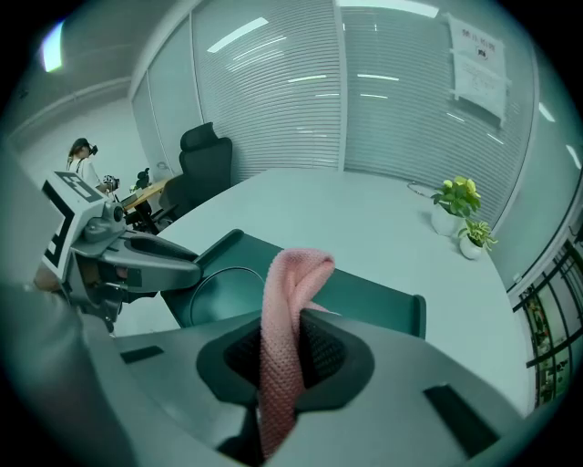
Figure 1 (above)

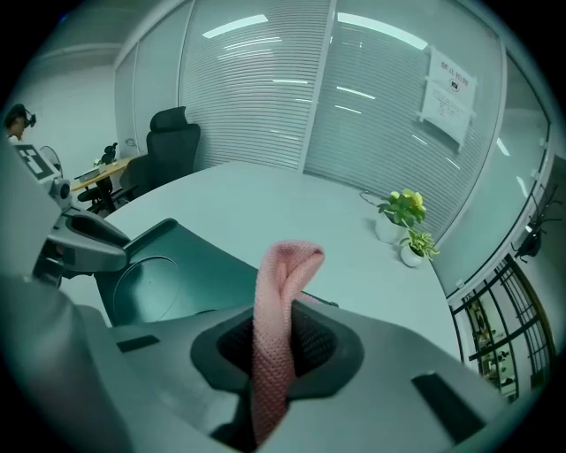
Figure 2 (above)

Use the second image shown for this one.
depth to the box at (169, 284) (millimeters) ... 104
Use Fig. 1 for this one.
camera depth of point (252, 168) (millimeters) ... 921
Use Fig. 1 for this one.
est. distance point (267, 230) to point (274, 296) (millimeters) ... 242
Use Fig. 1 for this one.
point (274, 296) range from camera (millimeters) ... 82
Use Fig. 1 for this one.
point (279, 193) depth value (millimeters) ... 478
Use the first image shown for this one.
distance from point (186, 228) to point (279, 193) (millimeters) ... 329
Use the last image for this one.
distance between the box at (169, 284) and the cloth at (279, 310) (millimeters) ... 114
